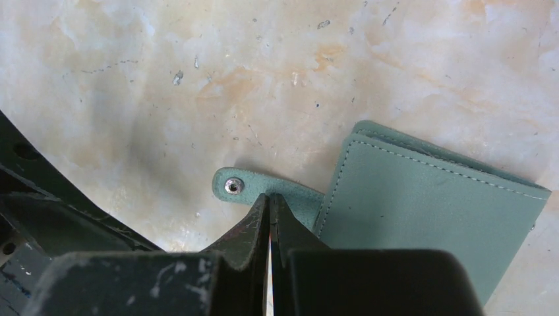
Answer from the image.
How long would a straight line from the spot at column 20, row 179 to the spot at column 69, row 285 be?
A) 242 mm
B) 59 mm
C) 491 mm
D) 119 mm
D
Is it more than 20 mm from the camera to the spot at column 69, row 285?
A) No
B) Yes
B
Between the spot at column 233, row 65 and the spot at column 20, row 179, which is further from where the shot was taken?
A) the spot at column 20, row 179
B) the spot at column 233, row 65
B
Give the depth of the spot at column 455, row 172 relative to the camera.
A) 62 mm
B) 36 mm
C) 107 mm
C
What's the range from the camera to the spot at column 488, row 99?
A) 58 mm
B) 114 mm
B
